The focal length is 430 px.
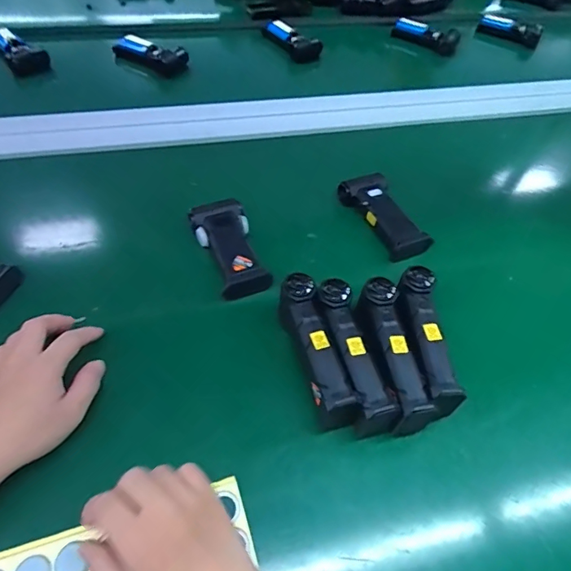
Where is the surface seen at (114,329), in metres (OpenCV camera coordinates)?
(-0.200, 0.051, 0.507)

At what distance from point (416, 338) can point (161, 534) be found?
0.29 meters

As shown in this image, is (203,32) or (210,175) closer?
(210,175)

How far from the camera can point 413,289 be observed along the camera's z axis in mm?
476

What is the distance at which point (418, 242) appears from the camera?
59.3 cm

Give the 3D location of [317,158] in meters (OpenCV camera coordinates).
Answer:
(0.068, -0.273, 0.933)

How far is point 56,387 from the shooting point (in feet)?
1.33

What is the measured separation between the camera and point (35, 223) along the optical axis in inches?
41.08

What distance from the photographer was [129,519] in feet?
1.08

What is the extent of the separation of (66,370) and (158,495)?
0.533ft

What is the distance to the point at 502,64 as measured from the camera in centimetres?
106.4

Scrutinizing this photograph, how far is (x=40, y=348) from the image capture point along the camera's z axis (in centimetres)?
41.9

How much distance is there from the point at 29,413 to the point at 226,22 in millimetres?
1127

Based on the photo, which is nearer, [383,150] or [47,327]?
[47,327]

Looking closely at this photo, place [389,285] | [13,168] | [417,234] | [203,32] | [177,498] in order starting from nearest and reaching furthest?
1. [177,498]
2. [389,285]
3. [417,234]
4. [13,168]
5. [203,32]

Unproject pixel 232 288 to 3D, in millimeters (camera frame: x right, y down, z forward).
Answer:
(-65, 4, 533)

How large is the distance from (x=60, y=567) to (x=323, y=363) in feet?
0.91

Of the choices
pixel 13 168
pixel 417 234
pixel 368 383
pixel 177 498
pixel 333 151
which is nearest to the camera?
pixel 177 498

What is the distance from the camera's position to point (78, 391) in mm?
420

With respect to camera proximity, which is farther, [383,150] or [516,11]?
[516,11]

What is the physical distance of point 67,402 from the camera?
405 mm

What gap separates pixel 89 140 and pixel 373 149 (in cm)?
60.6

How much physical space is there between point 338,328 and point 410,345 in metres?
0.07
